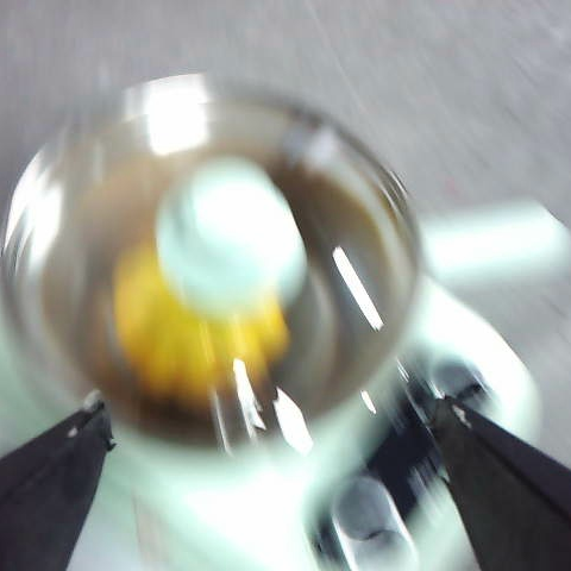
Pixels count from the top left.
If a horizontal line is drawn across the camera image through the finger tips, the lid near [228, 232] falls above it.
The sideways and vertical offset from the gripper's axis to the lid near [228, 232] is 0.014 m left and 0.029 m up.
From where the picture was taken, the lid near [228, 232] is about 0.163 m away.
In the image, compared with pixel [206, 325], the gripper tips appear lower.
